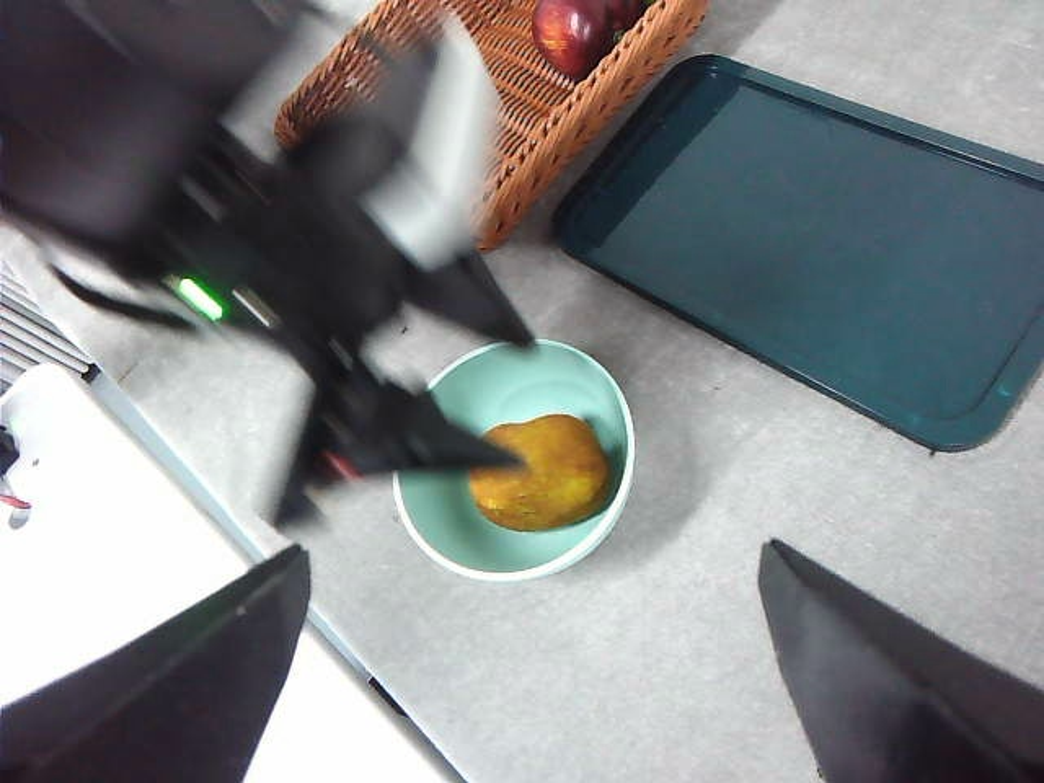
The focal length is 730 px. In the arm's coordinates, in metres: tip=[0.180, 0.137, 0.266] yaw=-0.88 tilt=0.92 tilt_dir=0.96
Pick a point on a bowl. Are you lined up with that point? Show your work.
Bowl: at (442, 529)
Spot straight below the gripper: (709, 711)
Gap right in the image ≈ -0.116 m
Gap up in the image ≈ 0.080 m
Image right, in the arm's axes = (cos(yaw), sin(yaw)) = (cos(-0.88), sin(-0.88)) = (0.637, -0.771)
Image up, in the arm's axes = (-sin(yaw), cos(yaw)) = (0.771, 0.637)
Move = gap right · image right + gap up · image up = -0.116 · (0.637, -0.771) + 0.080 · (0.771, 0.637) = (-0.012, 0.140) m
Target = tip + move = (0.180, 0.137) + (-0.012, 0.140) = (0.168, 0.277) m
Distance to move = √((-0.012)² + 0.140²) = 0.141 m
Lined up (within 0.02 m)? 0.141 ≥ 0.02, so no
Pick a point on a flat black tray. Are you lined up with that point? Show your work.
Flat black tray: at (816, 247)
Spot straight below the gripper: (709, 711)
Gap right in the image ≈ 0.081 m
Gap up in the image ≈ 0.229 m
Image right, in the arm's axes = (cos(yaw), sin(yaw)) = (cos(-0.88), sin(-0.88)) = (0.637, -0.771)
Image up, in the arm's axes = (-sin(yaw), cos(yaw)) = (0.771, 0.637)
Move = gap right · image right + gap up · image up = 0.081 · (0.637, -0.771) + 0.229 · (0.771, 0.637) = (0.228, 0.083) m
Target = tip + move = (0.180, 0.137) + (0.228, 0.083) = (0.408, 0.220) m
Distance to move = √(0.228² + 0.083²) = 0.243 m
Lined up (within 0.02 m)? 0.243 ≥ 0.02, so no
